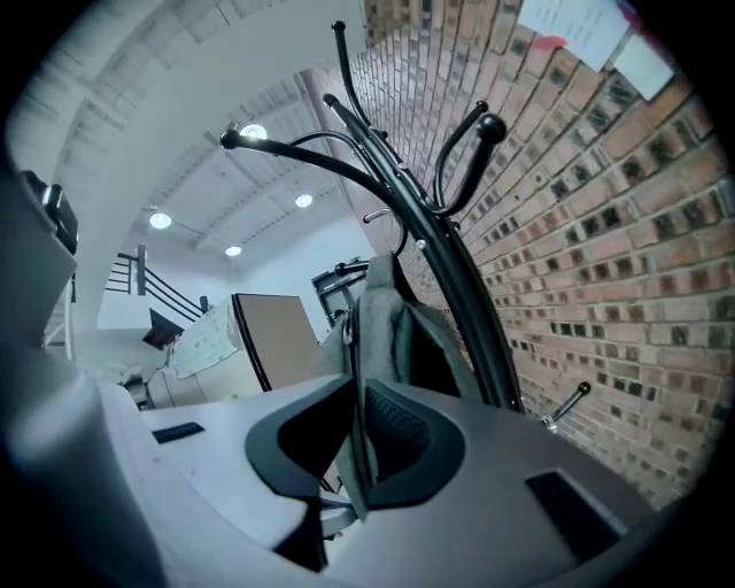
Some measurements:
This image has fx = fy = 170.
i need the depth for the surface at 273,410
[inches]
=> The surface at 273,410 sits about 2.3 in away.
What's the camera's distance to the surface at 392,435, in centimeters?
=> About 7.4 cm.
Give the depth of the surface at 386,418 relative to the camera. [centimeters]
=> It's about 7.8 cm away.
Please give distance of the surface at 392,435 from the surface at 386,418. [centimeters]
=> It's about 1.0 cm.
